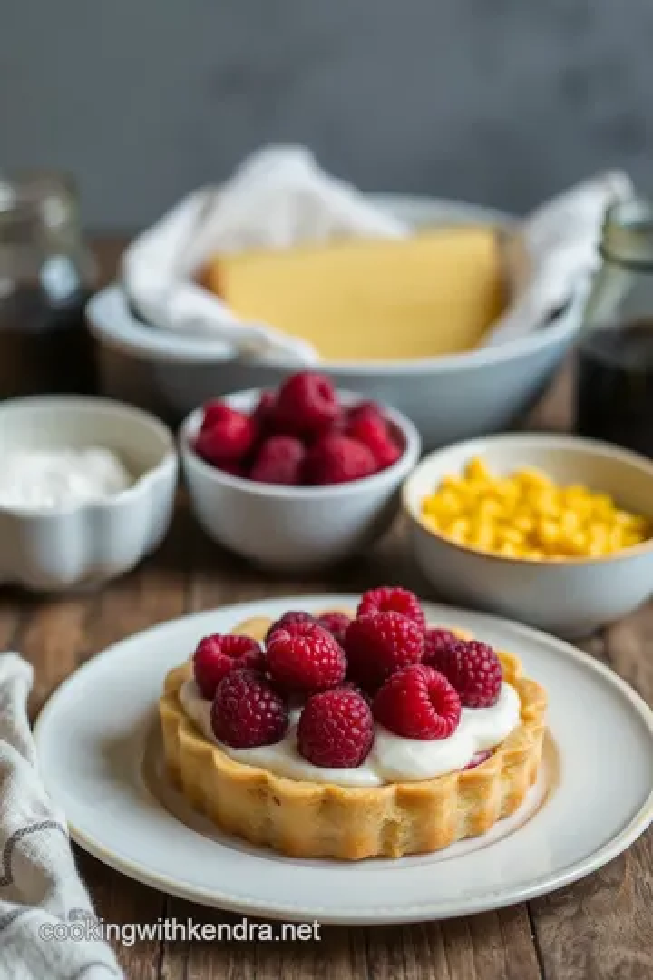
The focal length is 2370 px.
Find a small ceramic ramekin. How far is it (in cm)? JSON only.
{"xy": [294, 507], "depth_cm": 83.8}
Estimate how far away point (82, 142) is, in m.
1.277
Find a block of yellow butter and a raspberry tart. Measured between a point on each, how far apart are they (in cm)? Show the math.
Block of yellow butter: pixel (370, 293), depth ≈ 95.6 cm
Raspberry tart: pixel (352, 730), depth ≈ 69.8 cm
Offset in the image plane ≈ 15.1 cm
Depth offset = 95.6 − 69.8 = 25.8 cm
Distance = √(offset in the image plane² + depth offset²) = √(15.1² + 25.8²) = 29.9 cm
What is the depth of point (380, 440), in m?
0.857
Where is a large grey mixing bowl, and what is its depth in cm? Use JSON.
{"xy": [399, 382], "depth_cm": 89.7}
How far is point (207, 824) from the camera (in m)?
0.725
